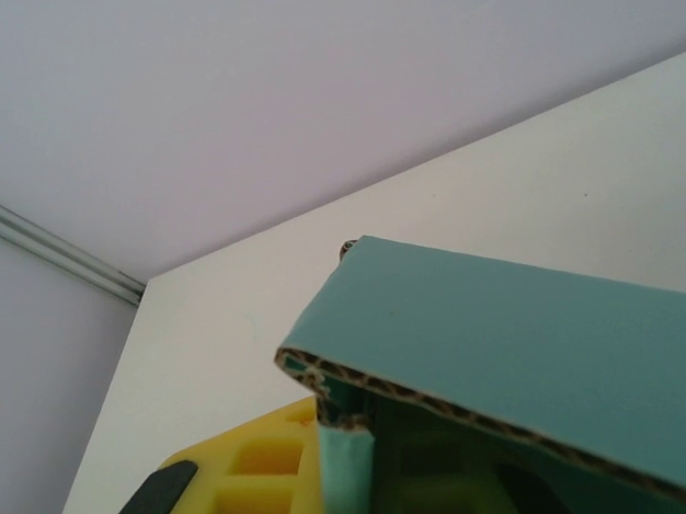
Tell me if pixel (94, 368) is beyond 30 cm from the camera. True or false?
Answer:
True.
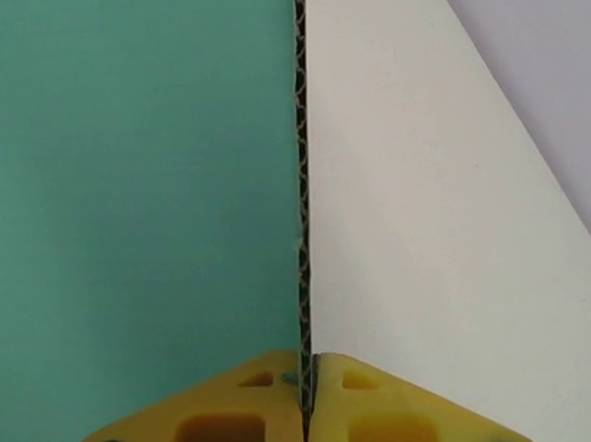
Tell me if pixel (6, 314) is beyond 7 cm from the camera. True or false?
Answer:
True.
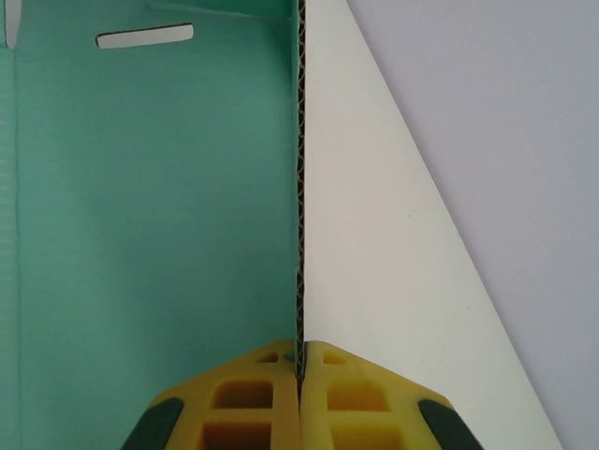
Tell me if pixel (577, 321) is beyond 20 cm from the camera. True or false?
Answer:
True.
